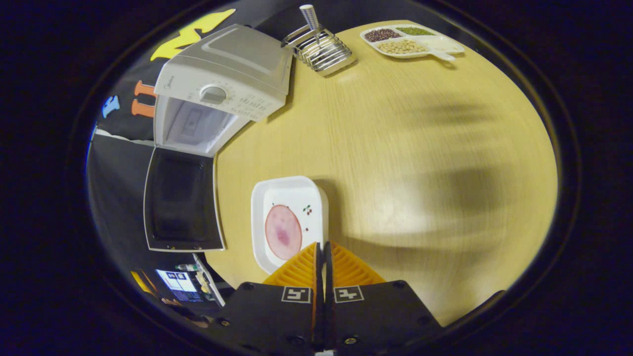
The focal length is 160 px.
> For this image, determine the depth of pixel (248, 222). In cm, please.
about 29.3 cm
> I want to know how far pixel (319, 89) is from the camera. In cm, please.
about 21.4 cm
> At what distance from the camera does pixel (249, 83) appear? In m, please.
about 0.174 m
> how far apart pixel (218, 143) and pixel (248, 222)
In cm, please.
about 28.3 cm
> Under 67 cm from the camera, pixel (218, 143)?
yep
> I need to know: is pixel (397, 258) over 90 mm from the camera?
yep
